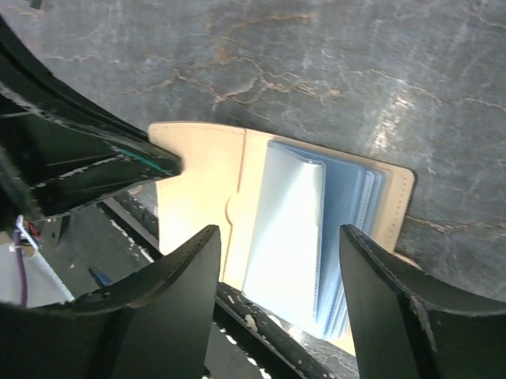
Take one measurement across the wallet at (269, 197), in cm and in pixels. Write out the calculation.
True size ≈ 10.2 cm
Edges: (243, 292), (286, 138)
Size in pixels = √((286 - 243)² + (292 - 138)²) = 160 px
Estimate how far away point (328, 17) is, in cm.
18.2
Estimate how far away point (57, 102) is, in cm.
17.1
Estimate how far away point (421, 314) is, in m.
0.066
